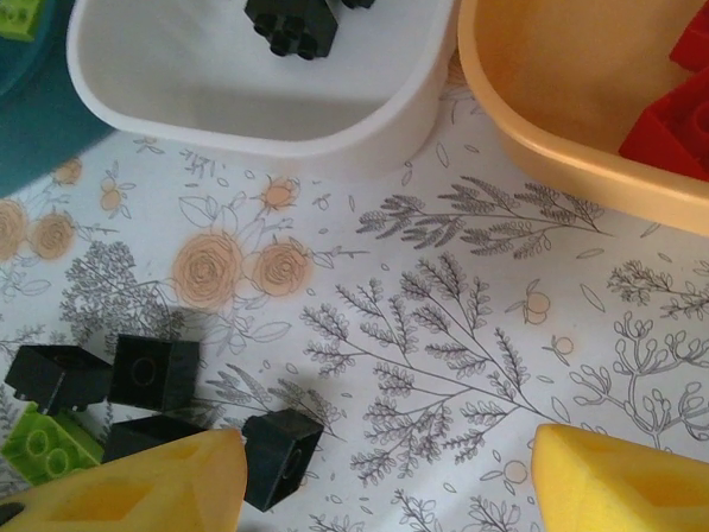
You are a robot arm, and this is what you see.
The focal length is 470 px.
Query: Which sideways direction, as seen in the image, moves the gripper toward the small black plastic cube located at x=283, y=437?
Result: left
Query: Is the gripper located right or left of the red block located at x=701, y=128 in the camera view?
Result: left
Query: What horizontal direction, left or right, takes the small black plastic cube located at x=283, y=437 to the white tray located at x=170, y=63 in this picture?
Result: left
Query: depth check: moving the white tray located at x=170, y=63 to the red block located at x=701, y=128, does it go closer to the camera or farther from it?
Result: closer
